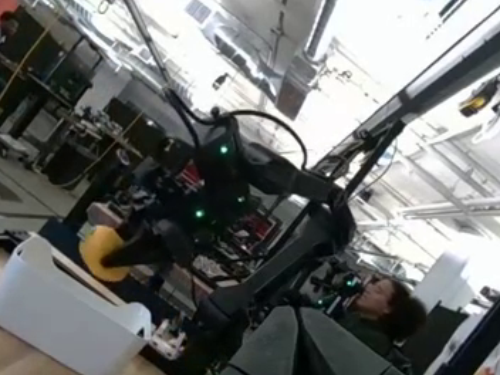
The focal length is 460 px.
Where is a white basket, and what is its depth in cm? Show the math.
Location: (93, 333)
Edge pixels: (2, 270), (132, 357)
Apparent size = √((132 − 2)² + (357 − 270)²) = 156 px
True size ≈ 18.1 cm
Distance from the camera = focal length × true size / apparent size = 460 × 18.1 / 156 = 53.4 cm
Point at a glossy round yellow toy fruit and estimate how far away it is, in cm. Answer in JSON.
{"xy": [102, 242], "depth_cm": 55.6}
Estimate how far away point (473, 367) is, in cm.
76.0
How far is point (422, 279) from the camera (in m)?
4.912
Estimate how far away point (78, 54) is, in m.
4.737
